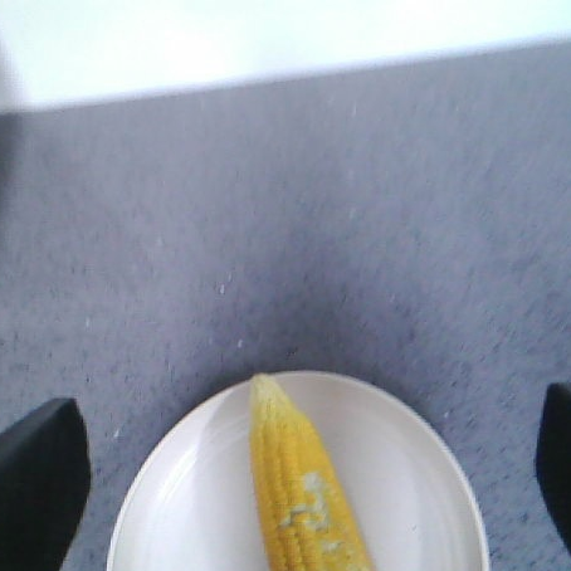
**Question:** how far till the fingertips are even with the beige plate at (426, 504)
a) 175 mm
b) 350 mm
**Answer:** a

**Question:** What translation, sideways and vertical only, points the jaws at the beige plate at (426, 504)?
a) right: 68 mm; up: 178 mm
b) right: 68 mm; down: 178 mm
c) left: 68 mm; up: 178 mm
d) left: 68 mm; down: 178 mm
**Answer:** b

